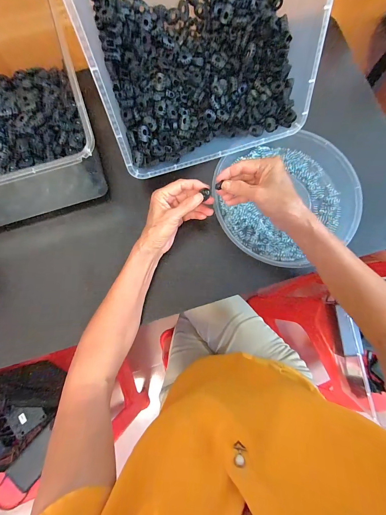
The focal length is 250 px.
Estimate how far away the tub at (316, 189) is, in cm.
40.8
